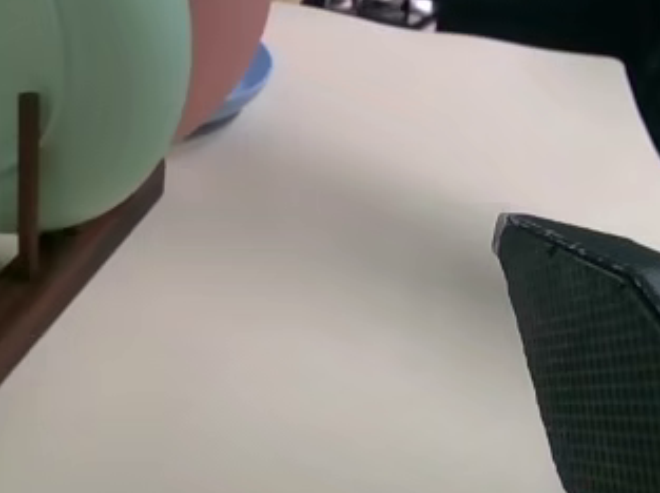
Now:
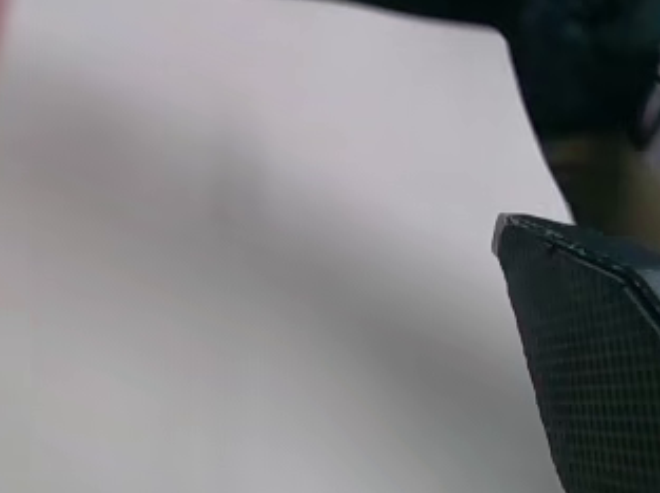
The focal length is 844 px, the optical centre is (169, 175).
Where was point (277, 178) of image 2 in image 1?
[432, 153]
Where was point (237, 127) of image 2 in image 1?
[399, 120]
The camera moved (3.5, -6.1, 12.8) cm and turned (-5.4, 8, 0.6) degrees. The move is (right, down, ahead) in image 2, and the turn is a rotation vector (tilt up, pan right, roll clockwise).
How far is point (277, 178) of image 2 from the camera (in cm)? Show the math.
Match in image 1: (432, 153)
Lens distortion: small
With the camera's turn undone = (432, 153) rotated by (5.4, -8, -0.6) degrees = (308, 73)
Shift in y = 73 − 178 = -105 px
Pixels from centre = 73 − 175 = -102 px
Depth = (focal length × move down − pixels from centre × move ahead) ÷ shift = (844 × (-6.1) − (-102) × 12.8) ÷ (-105) = (-5148.4 − (-1305.6)) ÷ (-105) = -3842.8 ÷ (-105) = 36.6 cm
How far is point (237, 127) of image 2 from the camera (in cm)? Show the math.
Match in image 1: (399, 120)
Lens distortion: small
With the camera's turn undone = (399, 120) rotated by (5.4, -8, -0.6) degrees = (277, 40)
Shift in y = 40 − 127 = -87 px
Pixels from centre = 40 − 175 = -135 px
Depth = (focal length × move down − pixels from centre × move ahead) ÷ shift = (844 × (-6.1) − (-135) × 12.8) ÷ (-87) = (-5148.4 − (-1728)) ÷ (-87) = -3420.4 ÷ (-87) = 39.3 cm
